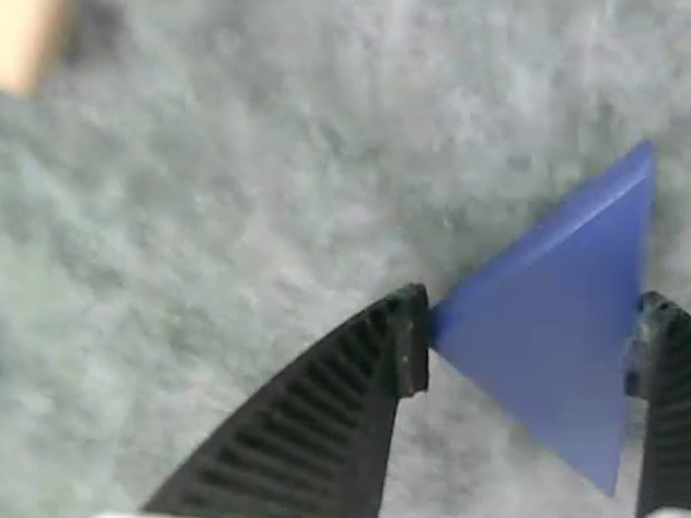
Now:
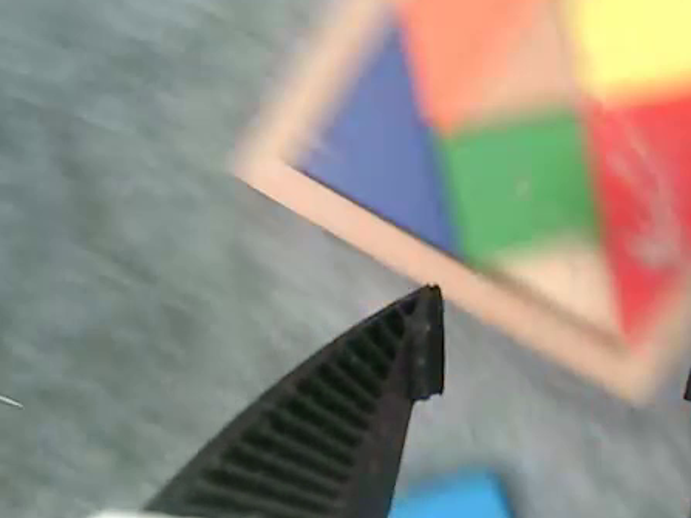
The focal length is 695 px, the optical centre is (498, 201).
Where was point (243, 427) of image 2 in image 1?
on the gripper
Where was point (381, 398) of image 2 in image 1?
on the gripper
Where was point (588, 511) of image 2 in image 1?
[45, 284]
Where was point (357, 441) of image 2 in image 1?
on the gripper
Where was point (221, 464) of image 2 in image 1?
on the gripper
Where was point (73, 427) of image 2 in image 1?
out of view
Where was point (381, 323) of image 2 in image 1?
on the gripper
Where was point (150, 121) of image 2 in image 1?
out of view
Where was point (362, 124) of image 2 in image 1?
out of view
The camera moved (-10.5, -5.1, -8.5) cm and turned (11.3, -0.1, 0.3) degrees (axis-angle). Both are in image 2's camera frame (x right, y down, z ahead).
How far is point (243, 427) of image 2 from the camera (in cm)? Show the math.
Match in image 1: it moves with the camera, so can't triangulate
Estimated depth: about 9.0 cm
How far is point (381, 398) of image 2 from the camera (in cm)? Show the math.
Match in image 1: it moves with the camera, so can't triangulate
Estimated depth: about 10.0 cm
